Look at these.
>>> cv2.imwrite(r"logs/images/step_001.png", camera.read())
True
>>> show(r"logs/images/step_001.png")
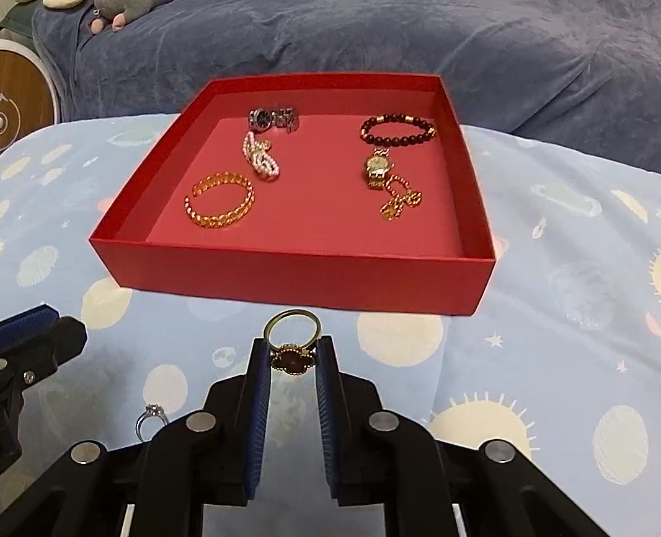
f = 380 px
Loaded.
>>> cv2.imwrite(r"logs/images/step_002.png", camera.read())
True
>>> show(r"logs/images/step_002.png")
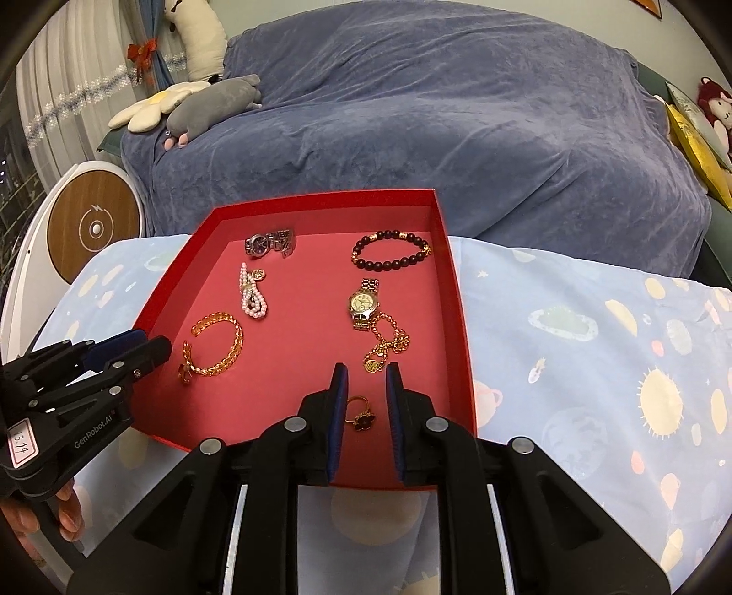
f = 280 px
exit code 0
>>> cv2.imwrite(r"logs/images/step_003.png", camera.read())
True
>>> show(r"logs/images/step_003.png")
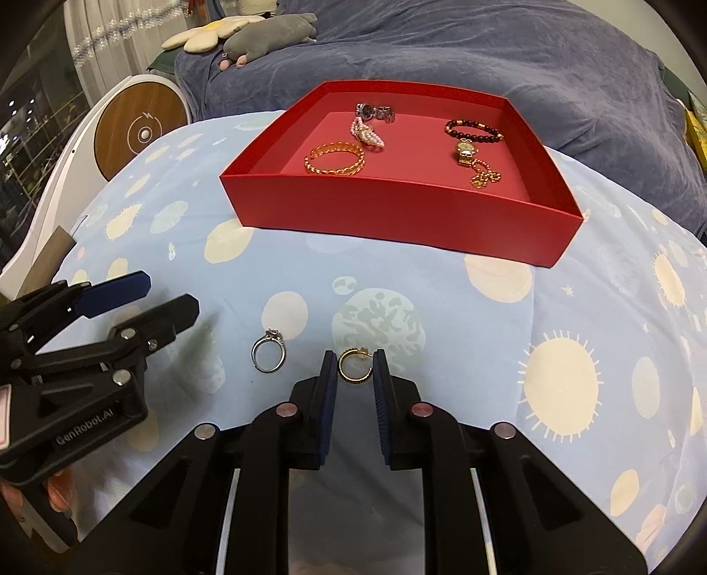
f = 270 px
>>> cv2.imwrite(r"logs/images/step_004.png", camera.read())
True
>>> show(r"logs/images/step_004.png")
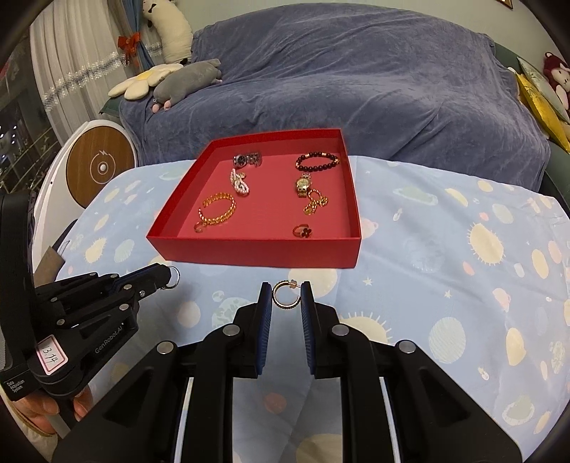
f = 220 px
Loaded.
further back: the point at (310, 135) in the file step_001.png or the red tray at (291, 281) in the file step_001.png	point at (310, 135) in the file step_001.png
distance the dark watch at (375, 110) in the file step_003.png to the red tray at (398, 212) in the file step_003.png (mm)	225
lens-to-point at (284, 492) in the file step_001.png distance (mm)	161
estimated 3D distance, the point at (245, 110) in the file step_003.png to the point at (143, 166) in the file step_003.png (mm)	651
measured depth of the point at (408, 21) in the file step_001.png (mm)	658
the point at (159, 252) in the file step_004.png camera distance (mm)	248
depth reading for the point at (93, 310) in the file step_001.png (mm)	232
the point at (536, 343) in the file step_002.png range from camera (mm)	180
